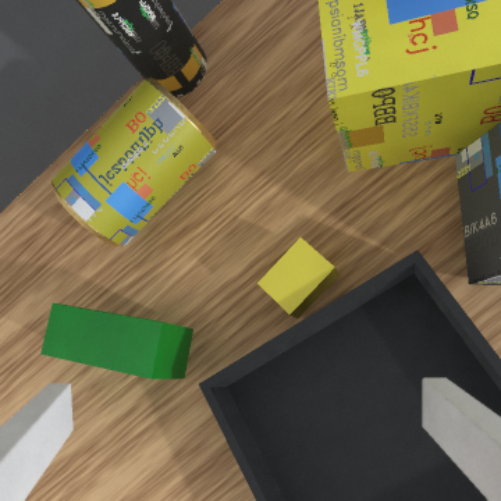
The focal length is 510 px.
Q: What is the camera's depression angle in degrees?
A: 69°
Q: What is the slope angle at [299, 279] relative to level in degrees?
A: 0°
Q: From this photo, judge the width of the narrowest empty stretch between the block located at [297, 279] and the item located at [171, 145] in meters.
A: 0.094 meters
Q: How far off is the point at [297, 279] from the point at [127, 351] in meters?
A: 0.122 meters
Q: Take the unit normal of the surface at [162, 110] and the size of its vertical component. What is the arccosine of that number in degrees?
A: 18°
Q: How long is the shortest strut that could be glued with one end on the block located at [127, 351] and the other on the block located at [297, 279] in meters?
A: 0.063 meters
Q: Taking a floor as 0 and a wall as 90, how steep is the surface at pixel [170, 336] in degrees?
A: 90°
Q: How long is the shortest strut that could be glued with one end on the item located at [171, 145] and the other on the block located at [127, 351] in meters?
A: 0.050 meters
